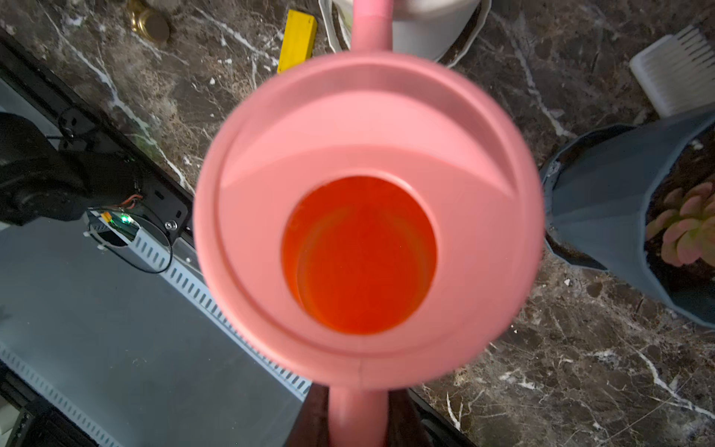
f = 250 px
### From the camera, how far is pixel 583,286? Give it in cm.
28.6 centimeters.

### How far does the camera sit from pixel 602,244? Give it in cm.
18.9 centimeters.

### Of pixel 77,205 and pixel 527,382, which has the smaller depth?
Pixel 77,205.

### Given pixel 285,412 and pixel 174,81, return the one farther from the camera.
Pixel 285,412.

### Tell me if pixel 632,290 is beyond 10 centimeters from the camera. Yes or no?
Yes.

